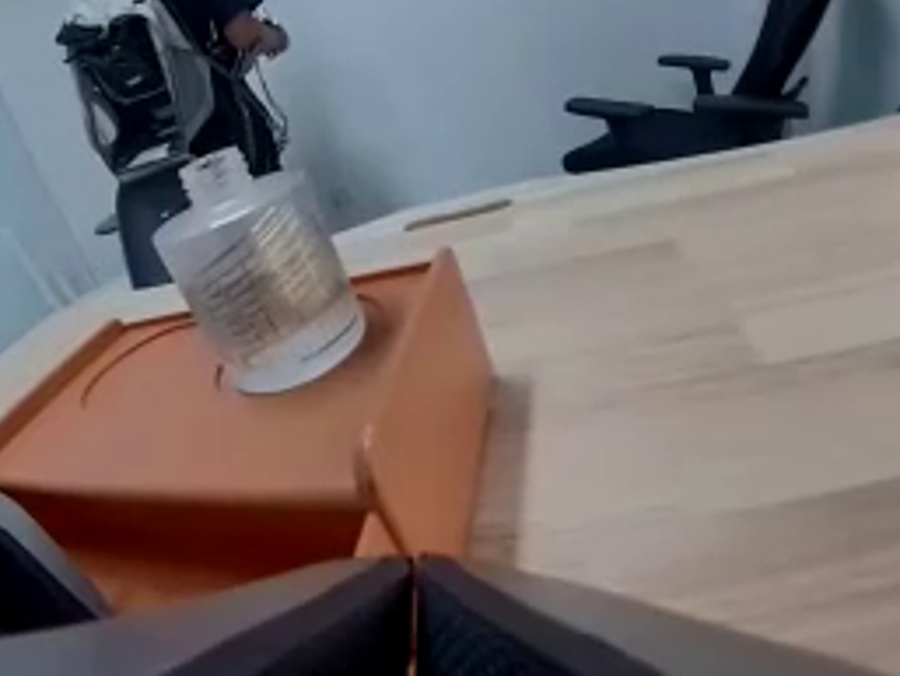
1. In this image, is the bottle at (250,257) narrower than 2 cm? (yes/no)
no
2. what length is the bottle at (250,257)
Answer in a sentence.
The length of the bottle at (250,257) is about 9.9 cm.
3. Quick one: depth of the bottle at (250,257)? Answer in a sentence.
The depth at the bottle at (250,257) is 19.1 cm.
